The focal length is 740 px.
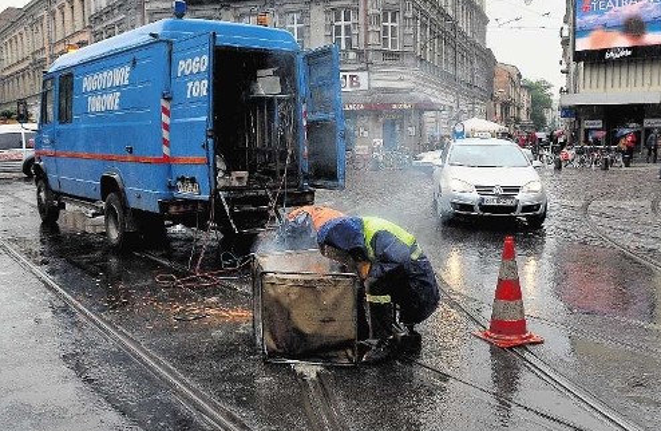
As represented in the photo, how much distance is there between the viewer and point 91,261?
10.5 metres

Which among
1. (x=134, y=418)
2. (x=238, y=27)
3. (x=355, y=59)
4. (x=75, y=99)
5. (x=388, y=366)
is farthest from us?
(x=355, y=59)

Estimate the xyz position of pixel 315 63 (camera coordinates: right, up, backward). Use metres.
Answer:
(-0.22, 2.24, -10.93)

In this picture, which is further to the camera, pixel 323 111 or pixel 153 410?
pixel 323 111

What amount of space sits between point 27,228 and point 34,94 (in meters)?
58.5

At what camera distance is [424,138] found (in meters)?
42.6

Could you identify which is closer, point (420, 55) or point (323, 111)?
point (323, 111)

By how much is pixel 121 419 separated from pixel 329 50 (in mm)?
6841

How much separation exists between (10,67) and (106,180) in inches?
2913

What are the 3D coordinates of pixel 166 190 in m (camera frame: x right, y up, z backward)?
(-2.12, 0.32, -9.73)

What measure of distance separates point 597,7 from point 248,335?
40.7 m

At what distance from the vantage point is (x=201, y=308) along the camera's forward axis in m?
7.62

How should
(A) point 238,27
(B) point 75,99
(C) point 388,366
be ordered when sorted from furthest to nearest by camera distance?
(B) point 75,99, (A) point 238,27, (C) point 388,366

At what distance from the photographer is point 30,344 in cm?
651

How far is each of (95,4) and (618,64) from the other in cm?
3479

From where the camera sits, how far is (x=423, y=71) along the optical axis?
136ft

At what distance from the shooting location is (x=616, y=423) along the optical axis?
4.53 meters

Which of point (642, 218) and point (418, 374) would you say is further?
point (642, 218)

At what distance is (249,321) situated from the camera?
7.00m

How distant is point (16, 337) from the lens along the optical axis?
6.73 metres

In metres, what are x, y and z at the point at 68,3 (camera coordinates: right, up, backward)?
(-20.17, 16.38, -58.20)

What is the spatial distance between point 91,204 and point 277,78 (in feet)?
13.1

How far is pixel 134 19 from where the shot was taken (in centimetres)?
4460
